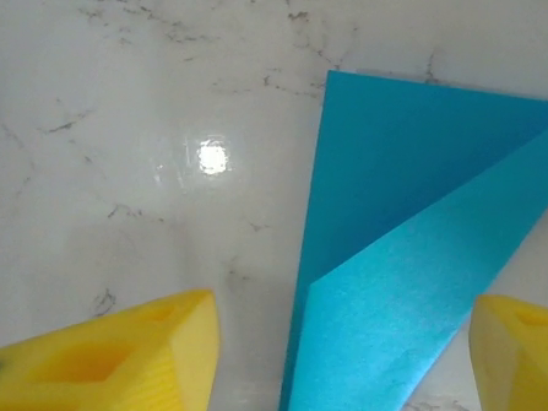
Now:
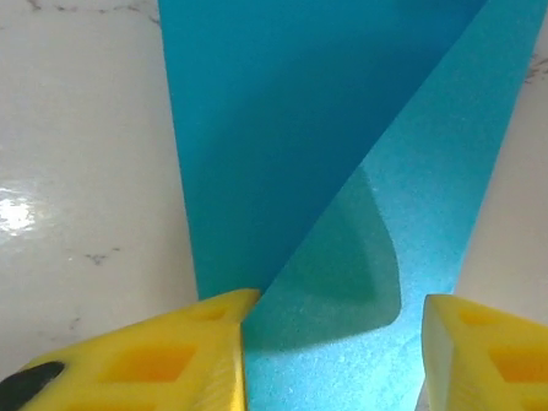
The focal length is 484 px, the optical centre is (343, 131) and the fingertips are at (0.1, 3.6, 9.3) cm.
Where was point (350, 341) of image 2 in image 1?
[372, 330]
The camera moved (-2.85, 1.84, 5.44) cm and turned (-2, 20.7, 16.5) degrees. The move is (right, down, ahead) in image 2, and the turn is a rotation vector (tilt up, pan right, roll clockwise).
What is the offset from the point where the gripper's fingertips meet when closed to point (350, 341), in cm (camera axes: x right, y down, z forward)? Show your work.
Match in image 1: (372, 330)
Lens distortion: small
Corrected for the turn = (372, 330) rotated by (2, -20.7, -16.5) degrees = (251, 324)
Disparity in x = 251 - 350 = -99 px
Pixels from centre = 251 - 343 = -92 px
Depth = (focal length * move right - pixels from centre * move ahead) / disparity = (484 * (-2.85) - (-92) * 5.44) / (-99) = (-1379.4 - (-500.48)) / (-99) = -878.92 / (-99) = 8.9 cm
Right of the camera = (x - centre x) * depth / focal length = (350 - 343) * 8.9 / 484 = 0.1 cm
Down from the camera = (y - centre y) * depth / focal length = (341 - 131) * 8.9 / 484 = 3.9 cm
From the fingertips = (right, down, depth) - fingertips = (0.1, 3.9, 8.9) - (0.1, 3.6, 9.3) = (0.0, 0.3, -0.4) cm
Is that point where the fingertips would close? yes
